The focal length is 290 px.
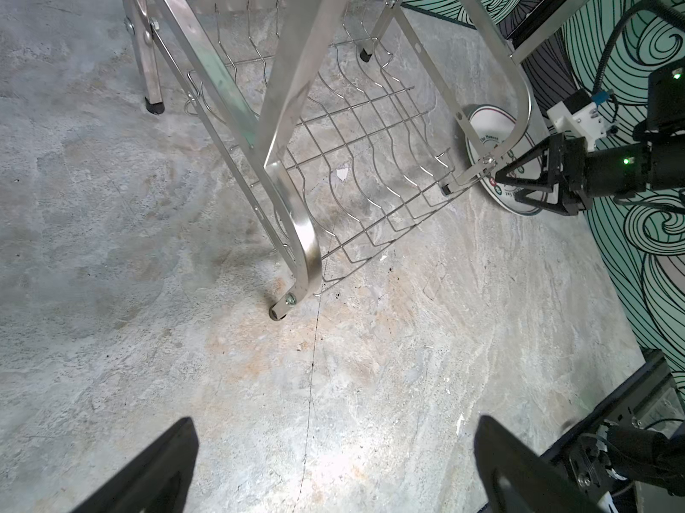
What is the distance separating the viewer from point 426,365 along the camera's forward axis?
0.342 m

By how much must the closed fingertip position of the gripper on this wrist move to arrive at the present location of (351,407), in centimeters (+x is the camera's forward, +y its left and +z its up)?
(19.6, -1.1, -9.0)

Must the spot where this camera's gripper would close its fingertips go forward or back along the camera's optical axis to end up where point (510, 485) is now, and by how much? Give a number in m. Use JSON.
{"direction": "back", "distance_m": 0.017}

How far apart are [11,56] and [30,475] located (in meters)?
0.312

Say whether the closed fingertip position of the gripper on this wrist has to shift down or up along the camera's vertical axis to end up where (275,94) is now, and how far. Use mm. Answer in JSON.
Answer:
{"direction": "up", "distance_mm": 113}

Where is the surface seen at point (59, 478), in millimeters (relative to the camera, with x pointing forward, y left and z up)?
(187, 192, -141)

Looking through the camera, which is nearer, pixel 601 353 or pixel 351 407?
pixel 351 407

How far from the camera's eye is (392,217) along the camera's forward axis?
0.382 m

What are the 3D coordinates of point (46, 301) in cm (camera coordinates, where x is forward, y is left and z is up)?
(21.0, 22.2, -3.2)

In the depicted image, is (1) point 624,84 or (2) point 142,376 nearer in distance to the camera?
(2) point 142,376

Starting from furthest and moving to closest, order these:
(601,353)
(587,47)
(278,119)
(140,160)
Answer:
(587,47) > (601,353) > (140,160) > (278,119)

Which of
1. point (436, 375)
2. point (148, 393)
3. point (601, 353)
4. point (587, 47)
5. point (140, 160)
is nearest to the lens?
point (148, 393)

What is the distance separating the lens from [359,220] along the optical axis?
1.168 ft

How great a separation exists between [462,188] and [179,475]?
461 mm

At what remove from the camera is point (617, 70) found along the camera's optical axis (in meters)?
0.603

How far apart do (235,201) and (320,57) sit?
8.56 inches

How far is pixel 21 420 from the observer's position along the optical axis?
18.7cm

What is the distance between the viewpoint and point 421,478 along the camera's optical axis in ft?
0.981

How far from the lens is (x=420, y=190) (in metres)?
0.418

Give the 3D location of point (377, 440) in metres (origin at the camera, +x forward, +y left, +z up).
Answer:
(0.290, -0.035, -0.176)

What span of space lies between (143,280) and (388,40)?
493mm

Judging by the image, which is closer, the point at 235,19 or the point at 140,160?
the point at 140,160

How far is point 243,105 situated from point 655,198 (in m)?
0.786

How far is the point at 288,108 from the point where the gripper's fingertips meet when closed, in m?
0.113

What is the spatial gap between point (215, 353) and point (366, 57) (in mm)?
436

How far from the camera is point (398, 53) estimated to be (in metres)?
0.488

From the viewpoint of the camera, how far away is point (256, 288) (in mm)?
280
